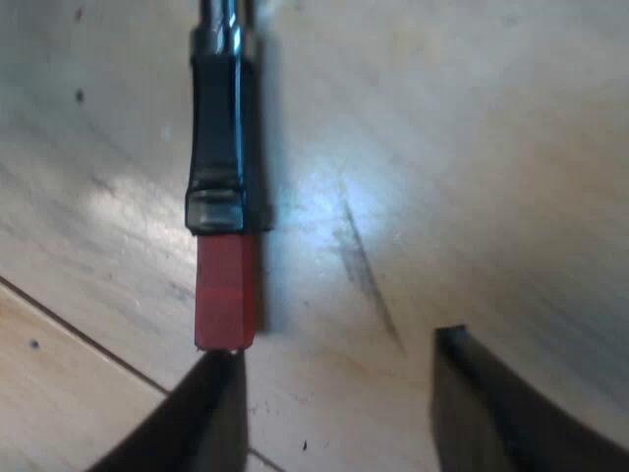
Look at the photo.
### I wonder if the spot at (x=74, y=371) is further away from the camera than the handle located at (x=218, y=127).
Yes.

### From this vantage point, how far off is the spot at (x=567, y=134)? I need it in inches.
It's about 9.3 inches away.

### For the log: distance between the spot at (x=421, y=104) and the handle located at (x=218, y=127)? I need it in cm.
I'd say 8.2 centimeters.

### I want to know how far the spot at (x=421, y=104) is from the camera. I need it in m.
Looks like 0.244 meters.

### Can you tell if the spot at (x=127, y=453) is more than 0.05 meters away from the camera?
Yes.

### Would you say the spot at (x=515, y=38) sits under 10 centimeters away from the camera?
No.

